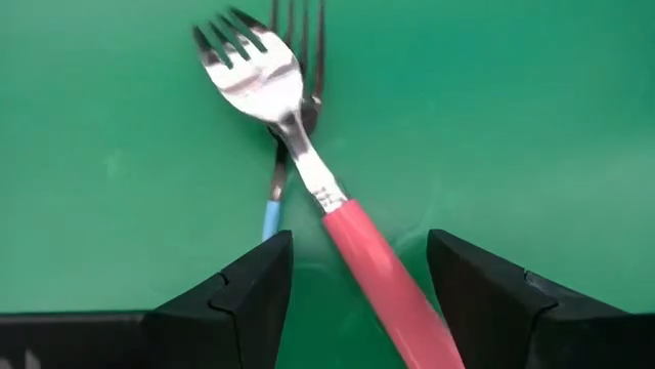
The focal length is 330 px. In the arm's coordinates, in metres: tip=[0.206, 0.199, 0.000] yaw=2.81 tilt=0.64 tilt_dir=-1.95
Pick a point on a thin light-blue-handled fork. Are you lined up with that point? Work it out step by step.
Thin light-blue-handled fork: pixel (278, 185)
Going straight down, the gripper lands at: (361, 245)
Gap right in the picture ≈ -0.028 m
Gap up in the picture ≈ 0.020 m
Picture right, in the arm's axes = (cos(yaw), sin(yaw)) = (cos(2.81), sin(2.81)) = (-0.946, 0.326)
Picture up, in the arm's axes = (-sin(yaw), cos(yaw)) = (-0.326, -0.946)
Move = gap right × picture right + gap up × picture up = -0.028 × (-0.946, 0.326) + 0.020 × (-0.326, -0.946) = (0.020, -0.028) m
Goal = tip + move = (0.206, 0.199) + (0.020, -0.028) = (0.226, 0.171) m
Distance to move = √(0.020² + (-0.028)²) = 0.034 m
Lined up (within 0.02 m)? 0.034 ≥ 0.02, so no
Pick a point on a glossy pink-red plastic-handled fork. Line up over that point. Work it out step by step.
Glossy pink-red plastic-handled fork: pixel (318, 190)
Going straight down, the gripper lands at: (361, 245)
Gap right in the picture ≈ -0.014 m
Gap up in the picture ≈ 0.017 m
Picture right, in the arm's axes = (cos(yaw), sin(yaw)) = (cos(2.81), sin(2.81)) = (-0.946, 0.326)
Picture up, in the arm's axes = (-sin(yaw), cos(yaw)) = (-0.326, -0.946)
Move = gap right × picture right + gap up × picture up = -0.014 × (-0.946, 0.326) + 0.017 × (-0.326, -0.946) = (0.008, -0.021) m
Goal = tip + move = (0.206, 0.199) + (0.008, -0.021) = (0.214, 0.178) m
Distance to move = √(0.008² + (-0.021)²) = 0.022 m
Already lined up (within 0.02 m)? 0.022 ≥ 0.02, so no
